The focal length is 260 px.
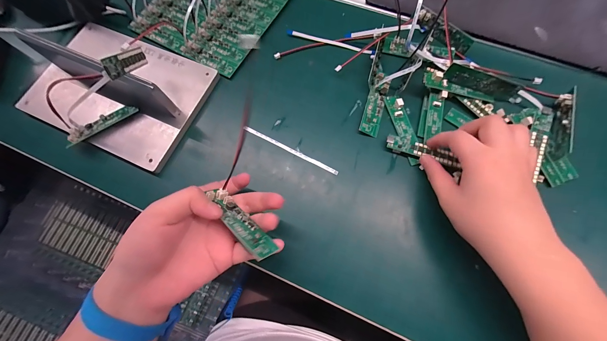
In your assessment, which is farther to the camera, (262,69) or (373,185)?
(262,69)

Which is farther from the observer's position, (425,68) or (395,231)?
(425,68)

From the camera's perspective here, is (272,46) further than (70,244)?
No

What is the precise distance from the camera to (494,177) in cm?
19.6

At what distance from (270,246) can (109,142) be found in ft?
0.743

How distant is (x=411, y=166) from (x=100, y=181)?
36.5 centimetres

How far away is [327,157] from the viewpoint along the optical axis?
28.0 centimetres

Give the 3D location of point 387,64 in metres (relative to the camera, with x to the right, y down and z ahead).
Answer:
(0.103, -0.130, 0.312)

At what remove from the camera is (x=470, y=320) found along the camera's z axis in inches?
9.06

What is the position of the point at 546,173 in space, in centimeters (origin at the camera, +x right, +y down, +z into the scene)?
(24.7, 0.3, 25.9)

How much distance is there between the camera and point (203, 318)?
1.794 feet

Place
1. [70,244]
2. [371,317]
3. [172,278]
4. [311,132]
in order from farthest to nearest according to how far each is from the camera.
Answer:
[70,244] > [311,132] > [371,317] > [172,278]

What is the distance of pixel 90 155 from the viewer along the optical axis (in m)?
0.293

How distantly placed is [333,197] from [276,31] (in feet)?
0.742

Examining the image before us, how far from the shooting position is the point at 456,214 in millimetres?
212

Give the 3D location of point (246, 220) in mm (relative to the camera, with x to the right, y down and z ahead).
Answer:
(-46, 41, 209)

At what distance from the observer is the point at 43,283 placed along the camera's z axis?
0.575 m

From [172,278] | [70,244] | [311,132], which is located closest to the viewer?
[172,278]

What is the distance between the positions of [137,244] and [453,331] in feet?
0.897

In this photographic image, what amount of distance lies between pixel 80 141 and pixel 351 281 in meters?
0.324

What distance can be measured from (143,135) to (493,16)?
44.3 centimetres

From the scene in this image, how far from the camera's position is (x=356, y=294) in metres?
0.246

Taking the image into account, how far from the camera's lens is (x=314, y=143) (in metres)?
0.286
